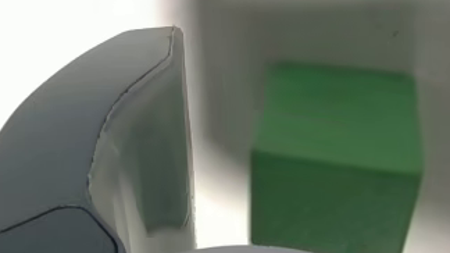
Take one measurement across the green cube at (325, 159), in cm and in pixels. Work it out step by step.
Actual size ≈ 3.8 cm
Edge pixels: (254, 145), (419, 178)
Size in the image = sqrt((419 - 254)^2 + (178 - 145)^2) = 168 px
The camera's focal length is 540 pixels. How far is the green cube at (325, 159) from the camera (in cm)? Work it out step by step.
Depth = focal length * actual size / size in the image = 540 * 3.8 / 168 = 12.2 cm
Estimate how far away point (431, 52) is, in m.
0.145
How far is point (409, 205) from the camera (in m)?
0.128
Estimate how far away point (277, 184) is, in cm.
13.6
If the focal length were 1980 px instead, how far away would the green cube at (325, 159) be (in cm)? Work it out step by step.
Depth = focal length * actual size / size in the image = 1980 * 3.8 / 168 = 44.8 cm
